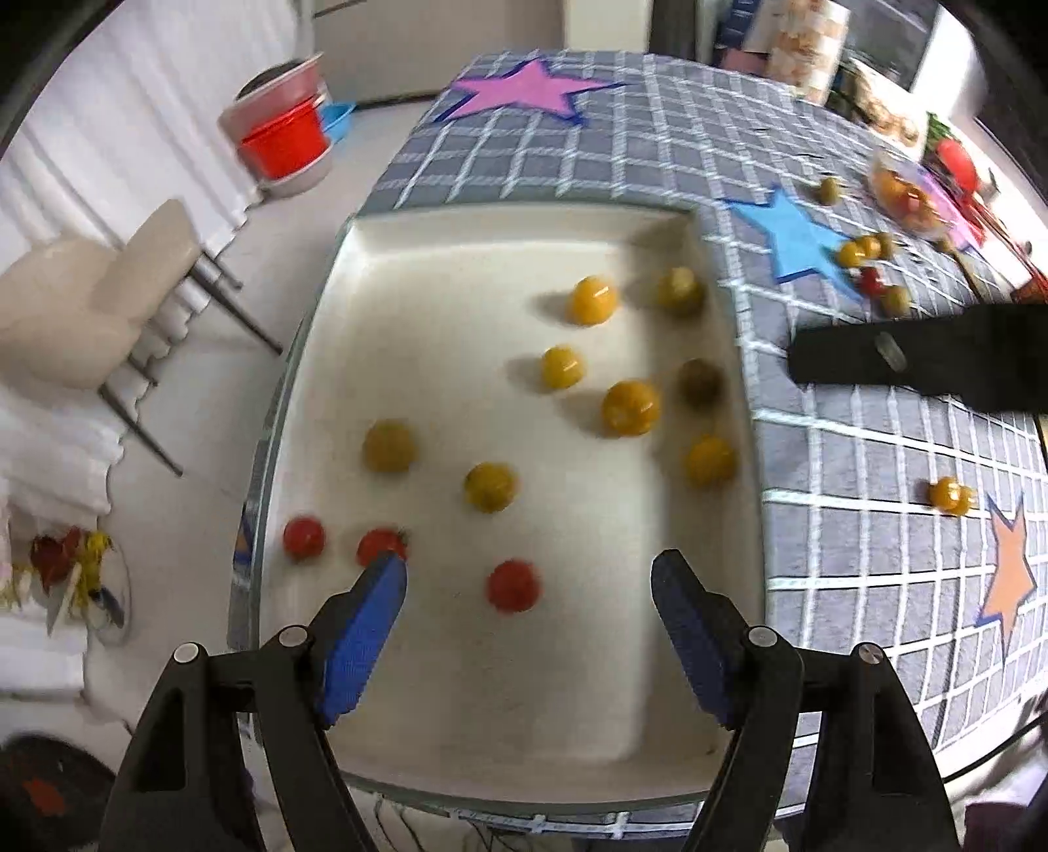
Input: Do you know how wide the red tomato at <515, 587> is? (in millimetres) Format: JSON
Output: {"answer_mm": 21}
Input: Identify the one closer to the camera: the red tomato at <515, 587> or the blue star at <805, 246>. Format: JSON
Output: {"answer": "red tomato"}
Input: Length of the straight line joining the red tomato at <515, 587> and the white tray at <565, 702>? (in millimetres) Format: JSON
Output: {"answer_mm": 59}
